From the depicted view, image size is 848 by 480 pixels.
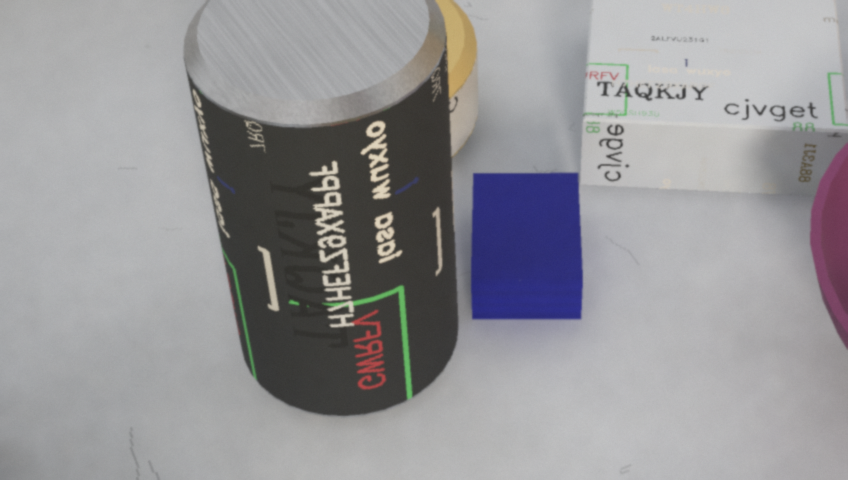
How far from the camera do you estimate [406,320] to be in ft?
1.407

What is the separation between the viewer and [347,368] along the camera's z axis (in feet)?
1.425

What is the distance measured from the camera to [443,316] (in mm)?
445

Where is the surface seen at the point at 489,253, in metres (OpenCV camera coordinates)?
(0.020, 0.004, 0.473)

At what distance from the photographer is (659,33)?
1.720ft

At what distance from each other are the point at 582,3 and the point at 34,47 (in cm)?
20.6

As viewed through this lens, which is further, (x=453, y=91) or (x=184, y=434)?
(x=453, y=91)

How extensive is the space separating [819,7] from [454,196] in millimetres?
141

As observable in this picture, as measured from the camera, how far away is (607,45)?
521 mm

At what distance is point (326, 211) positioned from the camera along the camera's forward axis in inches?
15.33

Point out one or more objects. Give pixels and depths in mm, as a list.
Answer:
- block (526, 247): 474 mm

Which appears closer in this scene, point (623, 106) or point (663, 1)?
point (623, 106)

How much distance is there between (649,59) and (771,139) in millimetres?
50

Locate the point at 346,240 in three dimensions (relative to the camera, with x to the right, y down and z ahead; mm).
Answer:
(-20, 0, 397)

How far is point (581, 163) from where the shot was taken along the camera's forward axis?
1.674 ft

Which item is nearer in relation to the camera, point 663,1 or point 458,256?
point 458,256

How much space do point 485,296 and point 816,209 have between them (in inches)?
3.98

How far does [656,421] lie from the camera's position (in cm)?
45.0
